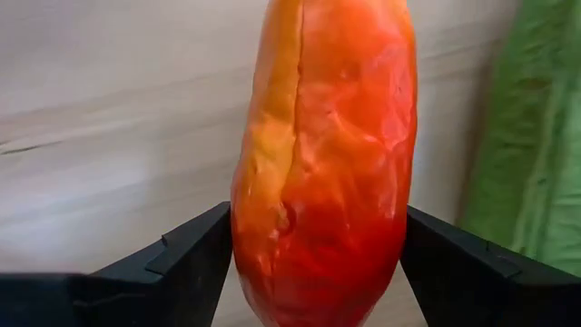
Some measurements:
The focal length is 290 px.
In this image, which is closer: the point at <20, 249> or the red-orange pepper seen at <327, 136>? the red-orange pepper seen at <327, 136>
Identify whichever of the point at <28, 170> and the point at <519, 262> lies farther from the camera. the point at <28, 170>
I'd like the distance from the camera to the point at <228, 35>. roughly 4.9 inches
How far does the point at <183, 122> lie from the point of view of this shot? roughly 5.0 inches
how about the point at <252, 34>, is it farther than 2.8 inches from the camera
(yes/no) yes
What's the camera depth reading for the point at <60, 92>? roughly 4.8 inches
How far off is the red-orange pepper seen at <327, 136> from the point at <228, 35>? roughly 3.0 inches
